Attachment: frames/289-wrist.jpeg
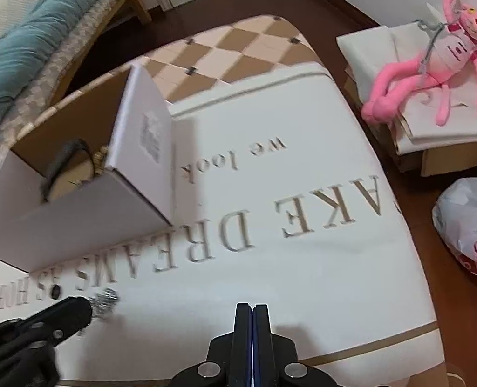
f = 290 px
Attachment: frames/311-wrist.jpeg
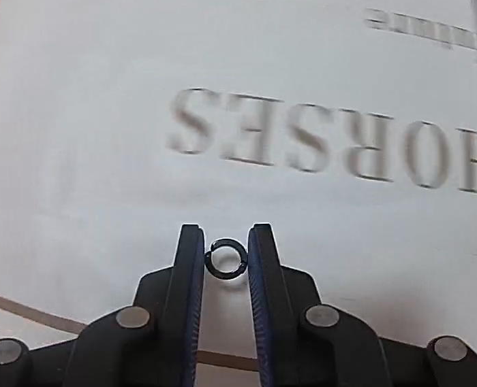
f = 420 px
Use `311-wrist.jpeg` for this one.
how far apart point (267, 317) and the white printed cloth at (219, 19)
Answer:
13.5 centimetres
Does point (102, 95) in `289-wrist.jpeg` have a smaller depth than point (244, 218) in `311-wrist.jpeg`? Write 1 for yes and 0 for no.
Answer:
0
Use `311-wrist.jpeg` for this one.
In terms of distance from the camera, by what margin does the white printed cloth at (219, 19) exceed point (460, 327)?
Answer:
2.9 centimetres
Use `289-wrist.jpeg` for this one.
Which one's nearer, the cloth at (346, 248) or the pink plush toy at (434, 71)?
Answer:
The cloth
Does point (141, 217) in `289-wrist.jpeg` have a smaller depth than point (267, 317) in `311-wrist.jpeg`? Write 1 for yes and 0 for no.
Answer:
0
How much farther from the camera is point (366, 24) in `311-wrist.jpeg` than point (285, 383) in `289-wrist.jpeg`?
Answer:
10.5 centimetres
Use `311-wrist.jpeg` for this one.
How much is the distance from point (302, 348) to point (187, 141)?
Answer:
10.1 centimetres
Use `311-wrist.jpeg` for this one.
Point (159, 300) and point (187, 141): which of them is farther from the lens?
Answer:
Point (187, 141)
